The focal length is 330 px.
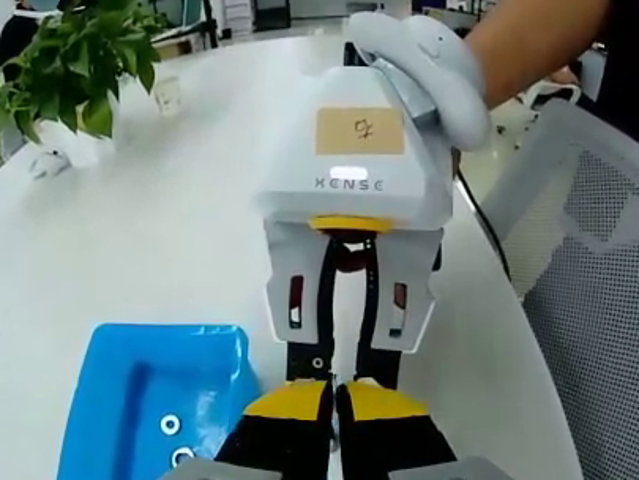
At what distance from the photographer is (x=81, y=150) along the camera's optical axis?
510 mm

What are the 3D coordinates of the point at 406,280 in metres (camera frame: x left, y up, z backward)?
(-0.041, -0.019, -0.154)

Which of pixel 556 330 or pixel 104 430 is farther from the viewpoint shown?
pixel 556 330

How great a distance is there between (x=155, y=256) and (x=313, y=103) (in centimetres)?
30.0

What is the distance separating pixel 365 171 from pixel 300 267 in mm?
81

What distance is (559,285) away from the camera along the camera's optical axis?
26.8cm

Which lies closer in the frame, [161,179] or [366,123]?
[366,123]

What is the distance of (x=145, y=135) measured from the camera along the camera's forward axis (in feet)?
1.96

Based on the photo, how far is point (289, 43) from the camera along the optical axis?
1.28 metres

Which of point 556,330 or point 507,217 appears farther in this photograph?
point 507,217

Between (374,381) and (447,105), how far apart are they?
0.13 metres

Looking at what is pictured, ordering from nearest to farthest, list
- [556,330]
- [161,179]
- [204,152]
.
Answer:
[556,330] < [161,179] < [204,152]

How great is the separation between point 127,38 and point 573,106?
0.62 m

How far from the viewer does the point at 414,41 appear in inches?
3.50

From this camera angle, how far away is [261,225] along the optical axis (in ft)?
1.17

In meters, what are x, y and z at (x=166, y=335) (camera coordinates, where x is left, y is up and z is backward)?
(0.104, -0.065, -0.203)

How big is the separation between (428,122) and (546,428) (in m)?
0.23

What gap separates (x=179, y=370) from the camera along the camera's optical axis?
0.23 m

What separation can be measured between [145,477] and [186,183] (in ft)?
1.21

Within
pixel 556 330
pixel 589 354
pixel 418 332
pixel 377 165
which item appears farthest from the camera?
pixel 556 330

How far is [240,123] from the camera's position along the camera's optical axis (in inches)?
22.85

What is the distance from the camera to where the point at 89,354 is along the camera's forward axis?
0.601ft

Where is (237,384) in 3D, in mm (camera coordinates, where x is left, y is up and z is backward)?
(48, -84, -178)
